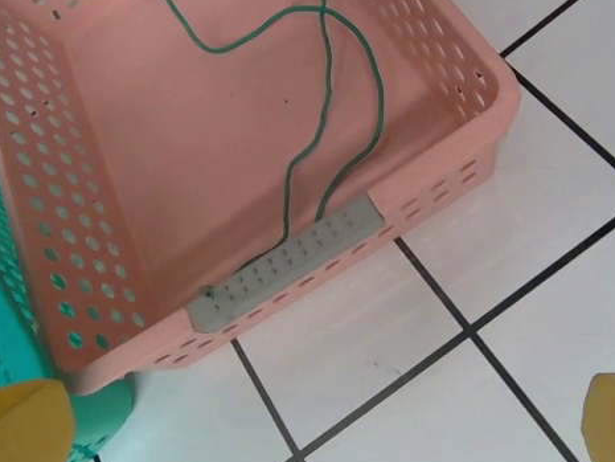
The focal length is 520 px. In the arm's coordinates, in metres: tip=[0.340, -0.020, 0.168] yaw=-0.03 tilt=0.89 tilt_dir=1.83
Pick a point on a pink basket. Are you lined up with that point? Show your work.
Pink basket: at (462, 73)
Where the gripper would land if lowered straight down: (445, 410)
Gap right in the picture ≈ 0.029 m
Gap up in the picture ≈ 0.129 m
Picture right, in the arm's axes = (cos(yaw), sin(yaw)) = (cos(-0.03), sin(-0.03)) = (1.000, -0.030)
Picture up, in the arm's axes = (-sin(yaw), cos(yaw)) = (0.030, 1.000)
Move = gap right × picture right + gap up × picture up = 0.029 × (1.000, -0.030) + 0.129 × (0.030, 1.000) = (0.033, 0.128) m
Target = tip + move = (0.340, -0.020) + (0.033, 0.128) = (0.373, 0.108) m
Length of the move = √(0.033² + 0.128²) = 0.132 m
Lined up (within 0.02 m)? 0.132 ≥ 0.02, so no
